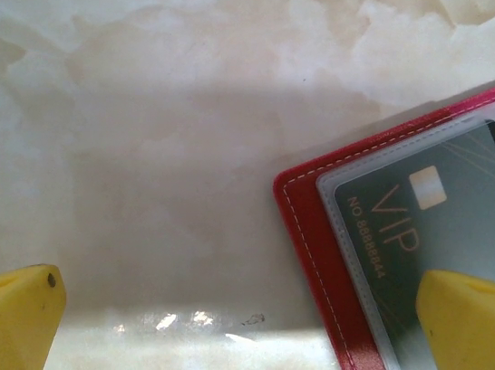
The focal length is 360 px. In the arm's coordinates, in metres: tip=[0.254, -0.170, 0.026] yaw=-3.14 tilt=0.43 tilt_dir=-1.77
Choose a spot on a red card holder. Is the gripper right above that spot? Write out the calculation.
Red card holder: at (296, 194)
Spot straight below the gripper: (236, 266)
Gap right in the image: about 0.018 m
Gap up in the image: about 0.023 m
Image right, in the arm's axes = (cos(yaw), sin(yaw)) = (cos(-3.14), sin(-3.14)) = (-1.000, -0.002)
Image up, in the arm's axes = (-sin(yaw), cos(yaw)) = (0.002, -1.000)
Move = gap right * image right + gap up * image up = 0.018 * (-1.000, -0.002) + 0.023 * (0.002, -1.000) = (-0.018, -0.023) m
New position = tip + move = (0.254, -0.170) + (-0.018, -0.023) = (0.236, -0.193) m
Distance to move = sqrt((-0.018)^2 + (-0.023)^2) = 0.029 m
Lined up (within 0.02 m)? 0.029 >= 0.02, so no
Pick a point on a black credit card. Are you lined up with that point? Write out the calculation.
Black credit card: at (448, 207)
Spot straight below the gripper: (236, 266)
Gap right in the image: about 0.062 m
Gap up in the image: about 0.019 m
Image right, in the arm's axes = (cos(yaw), sin(yaw)) = (cos(-3.14), sin(-3.14)) = (-1.000, -0.002)
Image up, in the arm's axes = (-sin(yaw), cos(yaw)) = (0.002, -1.000)
Move = gap right * image right + gap up * image up = 0.062 * (-1.000, -0.002) + 0.019 * (0.002, -1.000) = (-0.062, -0.019) m
New position = tip + move = (0.254, -0.170) + (-0.062, -0.019) = (0.192, -0.189) m
Distance to move = sqrt((-0.062)^2 + (-0.019)^2) = 0.065 m
Lined up (within 0.02 m)? 0.065 >= 0.02, so no
